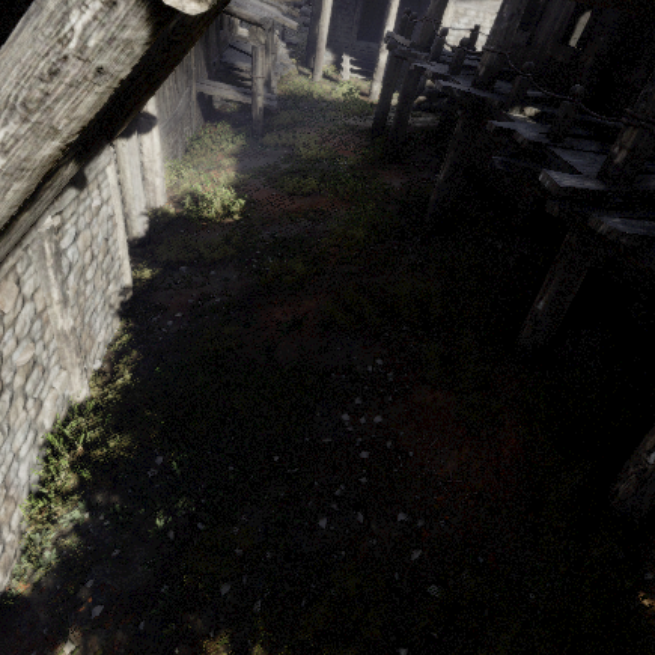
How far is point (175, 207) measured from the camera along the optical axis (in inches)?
490

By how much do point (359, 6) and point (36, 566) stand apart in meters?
24.9

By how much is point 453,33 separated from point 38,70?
2108cm

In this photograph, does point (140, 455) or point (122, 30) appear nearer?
point (122, 30)

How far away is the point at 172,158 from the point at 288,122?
5.17 metres

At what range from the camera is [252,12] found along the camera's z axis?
14.0 metres

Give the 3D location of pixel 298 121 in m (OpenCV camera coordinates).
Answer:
(-1.02, -7.72, 17.28)

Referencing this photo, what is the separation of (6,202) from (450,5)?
20942 mm

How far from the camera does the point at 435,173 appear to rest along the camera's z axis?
12962mm

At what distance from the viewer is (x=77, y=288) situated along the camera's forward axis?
6.70 metres

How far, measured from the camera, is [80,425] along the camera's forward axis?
6864 millimetres

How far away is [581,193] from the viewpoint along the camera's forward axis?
16.6ft

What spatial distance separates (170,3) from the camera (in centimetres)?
203

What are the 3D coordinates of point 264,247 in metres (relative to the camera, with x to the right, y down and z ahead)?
(-1.26, -1.71, 10.03)

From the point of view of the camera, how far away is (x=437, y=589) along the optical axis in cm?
459

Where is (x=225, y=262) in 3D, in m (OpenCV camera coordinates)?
(-2.03, -1.39, 9.99)

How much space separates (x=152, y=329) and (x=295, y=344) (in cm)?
256

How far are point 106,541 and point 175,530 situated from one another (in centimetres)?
75

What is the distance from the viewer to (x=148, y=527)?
19.4 ft

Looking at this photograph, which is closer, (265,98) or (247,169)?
(247,169)

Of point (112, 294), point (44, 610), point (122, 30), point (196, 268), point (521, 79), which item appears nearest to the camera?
point (122, 30)

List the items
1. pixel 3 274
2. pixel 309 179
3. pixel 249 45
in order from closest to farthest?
pixel 3 274 < pixel 309 179 < pixel 249 45

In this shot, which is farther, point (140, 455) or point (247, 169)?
point (247, 169)
